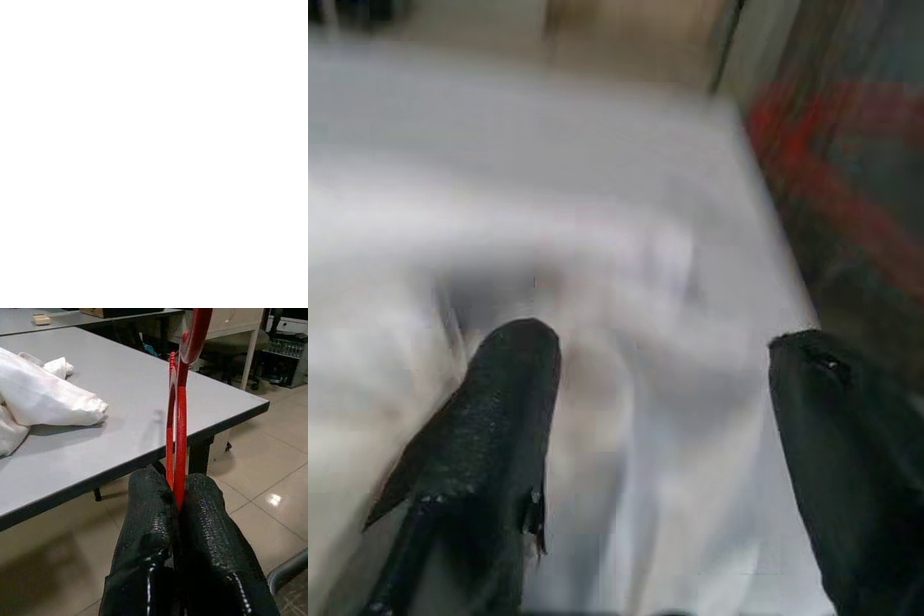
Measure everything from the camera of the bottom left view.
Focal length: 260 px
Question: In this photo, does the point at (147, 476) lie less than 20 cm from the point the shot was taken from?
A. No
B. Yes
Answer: B

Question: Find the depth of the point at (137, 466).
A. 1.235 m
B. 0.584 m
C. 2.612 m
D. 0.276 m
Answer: D

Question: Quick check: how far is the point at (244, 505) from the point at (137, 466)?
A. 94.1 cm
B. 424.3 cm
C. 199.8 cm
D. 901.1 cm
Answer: A

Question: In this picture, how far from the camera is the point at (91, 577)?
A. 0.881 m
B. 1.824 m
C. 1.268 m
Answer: A

